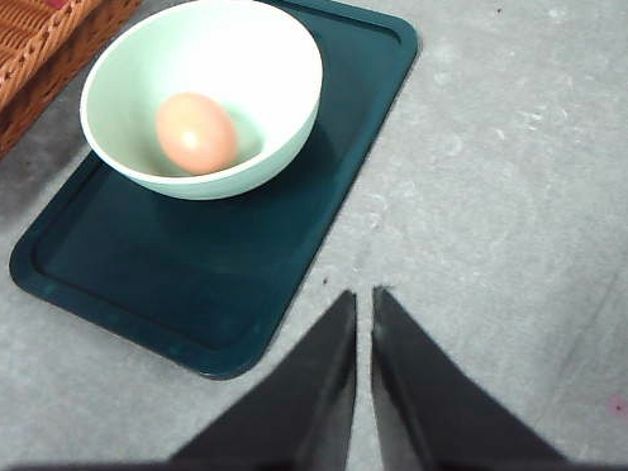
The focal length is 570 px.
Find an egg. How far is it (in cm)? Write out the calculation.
Location: (196, 131)
Endpoints: (160, 145), (233, 120)
Size in pixels = sqrt((233 - 160)^2 + (145 - 120)^2) = 77 px
Physical size: about 4.3 cm
Distance = focal length * physical size / size in pixels = 570 * 4.3 / 77 = 31.8 cm
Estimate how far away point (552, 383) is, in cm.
28.4
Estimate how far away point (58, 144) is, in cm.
38.2
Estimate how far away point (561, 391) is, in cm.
28.1
